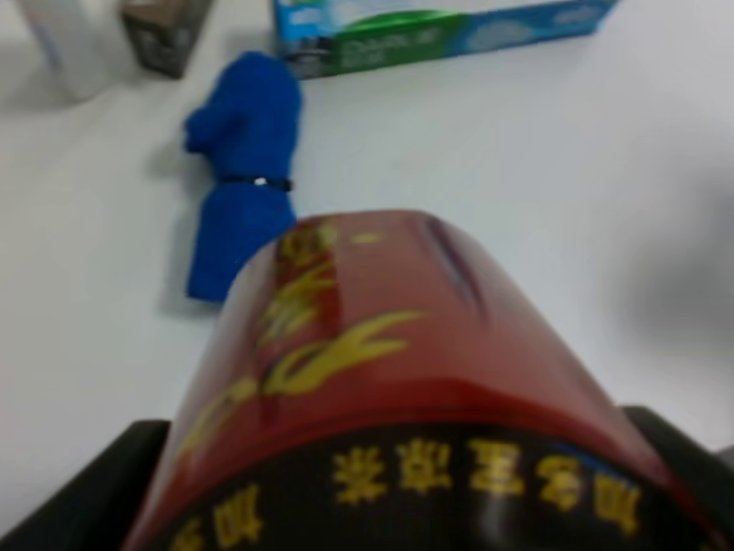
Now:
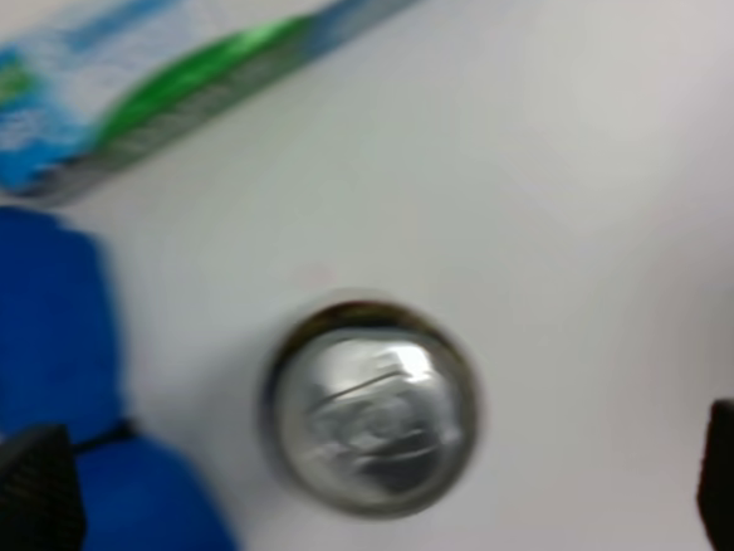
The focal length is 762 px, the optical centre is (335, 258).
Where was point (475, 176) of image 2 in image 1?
[537, 148]
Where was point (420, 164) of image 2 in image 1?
[509, 133]
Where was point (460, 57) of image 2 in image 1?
[545, 89]
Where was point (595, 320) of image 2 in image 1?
[580, 239]
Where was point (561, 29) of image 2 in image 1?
[601, 93]
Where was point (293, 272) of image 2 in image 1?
[424, 164]
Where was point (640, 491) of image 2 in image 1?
[581, 336]
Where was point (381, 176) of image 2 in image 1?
[486, 132]
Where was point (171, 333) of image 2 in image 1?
[347, 174]
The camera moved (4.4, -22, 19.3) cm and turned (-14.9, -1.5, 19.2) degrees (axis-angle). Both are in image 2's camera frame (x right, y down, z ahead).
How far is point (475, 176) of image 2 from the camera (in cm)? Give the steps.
Match in image 1: (537, 148)
Lens distortion: small
With the camera's turn undone = (537, 148) rotated by (14.9, 1.5, -19.2) degrees = (490, -137)
Disparity in y = -137 − 176 = -313 px
Pixels from centre = -137 − 258 = -395 px
Depth = (focal length × move down − pixels from centre × move ahead) ÷ disparity = (762 × (-22) − (-395) × 19.3) ÷ (-313) = (-16764 − (-7623.5)) ÷ (-313) = -9140.5 ÷ (-313) = 29.2 cm
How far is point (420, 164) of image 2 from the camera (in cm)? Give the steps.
Match in image 1: (509, 133)
Lens distortion: small
With the camera's turn undone = (509, 133) rotated by (14.9, 1.5, -19.2) degrees = (456, -144)
Disparity in y = -144 − 164 = -308 px
Pixels from centre = -144 − 258 = -402 px
Depth = (focal length × move down − pixels from centre × move ahead) ÷ disparity = (762 × (-22) − (-402) × 19.3) ÷ (-308) = (-16764 − (-7758.6)) ÷ (-308) = -9005.4 ÷ (-308) = 29.2 cm
